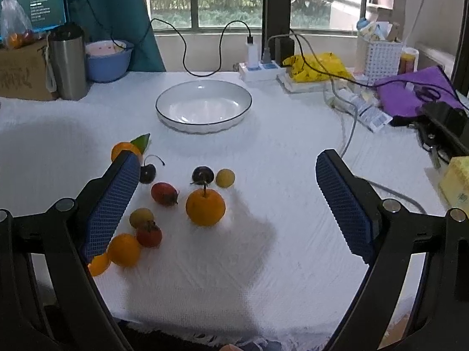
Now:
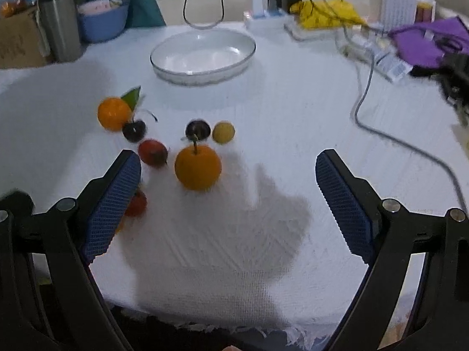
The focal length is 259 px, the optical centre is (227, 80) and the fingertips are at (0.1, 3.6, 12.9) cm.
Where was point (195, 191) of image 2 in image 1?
[203, 227]
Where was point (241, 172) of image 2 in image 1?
[241, 212]
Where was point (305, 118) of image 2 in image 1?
[294, 166]
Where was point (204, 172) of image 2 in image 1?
[210, 210]
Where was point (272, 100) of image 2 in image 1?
[266, 149]
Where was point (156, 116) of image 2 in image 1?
[164, 161]
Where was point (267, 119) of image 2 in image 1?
[262, 166]
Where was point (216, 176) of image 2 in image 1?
[221, 214]
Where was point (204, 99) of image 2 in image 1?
[206, 146]
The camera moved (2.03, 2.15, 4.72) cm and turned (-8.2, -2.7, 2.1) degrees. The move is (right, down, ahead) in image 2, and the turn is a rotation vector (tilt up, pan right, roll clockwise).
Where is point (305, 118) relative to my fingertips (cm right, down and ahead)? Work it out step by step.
In image 1: (294, 166)
Lens distortion: small
Corrected for the turn = (294, 166) rotated by (8.2, 2.7, -2.1) degrees = (307, 125)
Shift in y = 125 − 118 = 7 px, too small to triangulate
Depth by eye ≈ 30.1 cm
Right of the camera ≈ 9.4 cm
Down from the camera ≈ 4.6 cm
Offset = (right, down, depth) − fingertips = (9.4, 4.6, 30.1) − (0.1, 3.6, 12.9) = (9.3, 1.0, 17.2) cm
Between the fingers? no
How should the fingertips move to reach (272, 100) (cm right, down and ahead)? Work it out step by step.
In image 1: (266, 149)
Lens distortion: small
Corrected for the turn = (266, 149) rotated by (8.2, 2.7, -2.1) degrees = (279, 109)
Shift in y = 109 − 100 = 9 px, too small to triangulate
Depth by eye ≈ 33.8 cm
Right of the camera = (x − centre x) × depth / focal length = (272 − 227) × 33.8 / 259 = 5.9 cm
Down from the camera = (y − centre y) × depth / focal length = (100 − 80) × 33.8 / 259 = 2.6 cm
Offset = (right, down, depth) − fingertips = (5.9, 2.6, 33.8) − (0.1, 3.6, 12.9) = (5.8, -1.0, 20.9) cm
Between the fingers? no
